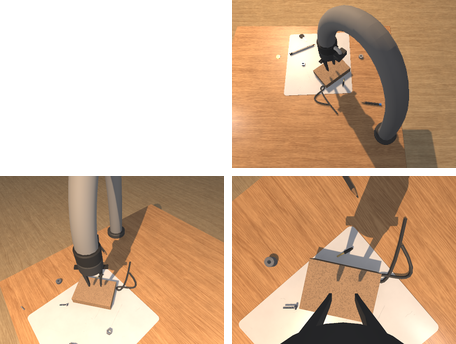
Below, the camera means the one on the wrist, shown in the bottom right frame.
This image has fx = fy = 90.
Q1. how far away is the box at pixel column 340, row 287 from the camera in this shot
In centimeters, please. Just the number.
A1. 17.3

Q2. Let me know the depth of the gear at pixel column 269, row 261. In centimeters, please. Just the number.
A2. 19.8

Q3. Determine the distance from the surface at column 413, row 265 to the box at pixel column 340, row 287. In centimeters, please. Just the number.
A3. 17.2

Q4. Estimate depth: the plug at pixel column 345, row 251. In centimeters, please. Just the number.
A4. 19.5

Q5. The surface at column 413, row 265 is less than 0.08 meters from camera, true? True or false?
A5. False.

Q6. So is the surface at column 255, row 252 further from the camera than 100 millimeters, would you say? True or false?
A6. True.

